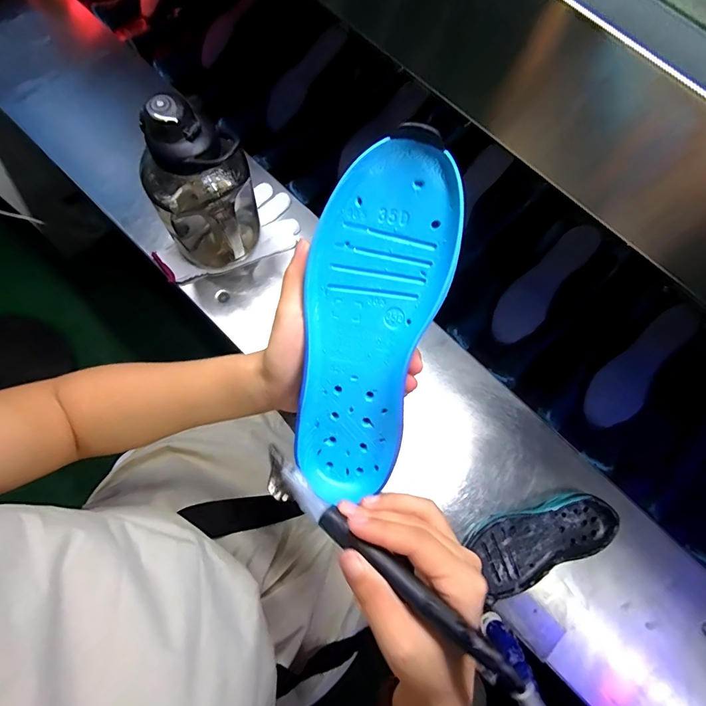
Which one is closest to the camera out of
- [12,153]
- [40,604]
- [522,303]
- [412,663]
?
[40,604]

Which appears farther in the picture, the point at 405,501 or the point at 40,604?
the point at 405,501

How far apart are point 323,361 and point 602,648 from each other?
0.542 meters

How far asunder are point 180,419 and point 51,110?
0.711m

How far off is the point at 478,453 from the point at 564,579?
0.185 meters

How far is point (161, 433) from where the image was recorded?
0.333 metres

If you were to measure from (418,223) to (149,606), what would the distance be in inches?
10.70

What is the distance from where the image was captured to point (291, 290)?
26.6 centimetres

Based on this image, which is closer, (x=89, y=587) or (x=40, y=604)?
(x=40, y=604)

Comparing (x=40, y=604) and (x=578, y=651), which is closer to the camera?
(x=40, y=604)

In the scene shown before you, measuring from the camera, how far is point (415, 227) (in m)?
0.249

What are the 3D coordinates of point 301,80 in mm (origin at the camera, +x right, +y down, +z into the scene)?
(-96, -507, 745)

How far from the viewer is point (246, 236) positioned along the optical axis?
0.593 meters

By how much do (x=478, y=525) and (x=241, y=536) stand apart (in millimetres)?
310

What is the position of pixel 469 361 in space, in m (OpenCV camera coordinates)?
(0.174, 0.012, 0.597)

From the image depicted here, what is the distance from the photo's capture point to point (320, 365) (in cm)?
27.8

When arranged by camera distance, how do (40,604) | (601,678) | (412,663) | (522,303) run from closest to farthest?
(40,604), (412,663), (601,678), (522,303)

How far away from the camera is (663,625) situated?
0.521m

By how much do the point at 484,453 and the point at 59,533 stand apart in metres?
0.487

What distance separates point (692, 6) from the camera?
23.3 centimetres

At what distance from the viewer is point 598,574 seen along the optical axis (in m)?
0.531

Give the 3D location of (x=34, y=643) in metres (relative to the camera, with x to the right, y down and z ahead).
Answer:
(-0.132, 0.121, 0.167)

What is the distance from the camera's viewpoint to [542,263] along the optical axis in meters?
0.649
